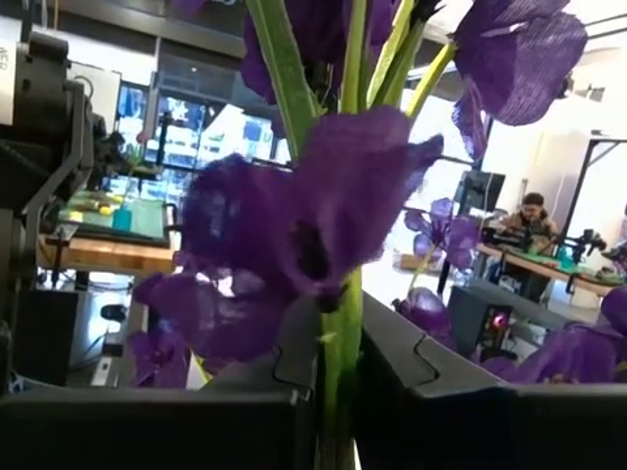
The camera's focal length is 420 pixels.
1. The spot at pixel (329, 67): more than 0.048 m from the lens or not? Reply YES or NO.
YES
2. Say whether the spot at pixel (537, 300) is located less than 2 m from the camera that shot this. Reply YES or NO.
NO
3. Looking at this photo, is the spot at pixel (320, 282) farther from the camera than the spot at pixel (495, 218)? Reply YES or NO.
NO
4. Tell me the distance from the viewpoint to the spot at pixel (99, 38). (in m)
4.03
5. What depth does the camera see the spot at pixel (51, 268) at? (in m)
1.20
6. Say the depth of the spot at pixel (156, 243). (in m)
1.41
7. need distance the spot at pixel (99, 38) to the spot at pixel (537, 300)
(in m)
4.53
